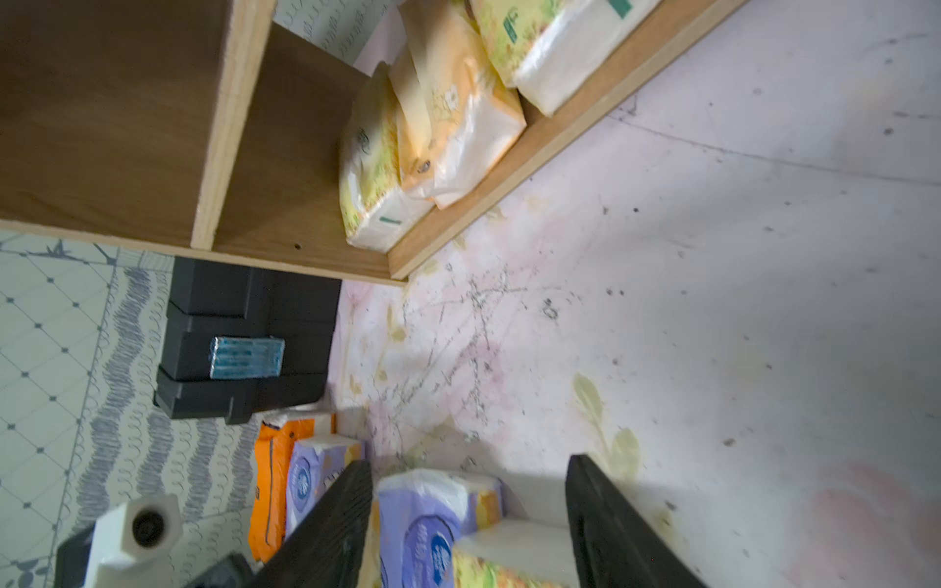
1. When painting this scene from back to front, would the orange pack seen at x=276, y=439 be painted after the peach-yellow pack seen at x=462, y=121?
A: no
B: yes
A
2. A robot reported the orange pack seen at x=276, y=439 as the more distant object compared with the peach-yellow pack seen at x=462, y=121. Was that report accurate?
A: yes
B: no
A
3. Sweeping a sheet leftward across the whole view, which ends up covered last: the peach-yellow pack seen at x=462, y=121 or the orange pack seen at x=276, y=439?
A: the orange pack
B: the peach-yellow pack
A
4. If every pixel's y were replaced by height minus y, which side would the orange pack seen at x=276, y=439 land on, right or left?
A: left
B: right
A
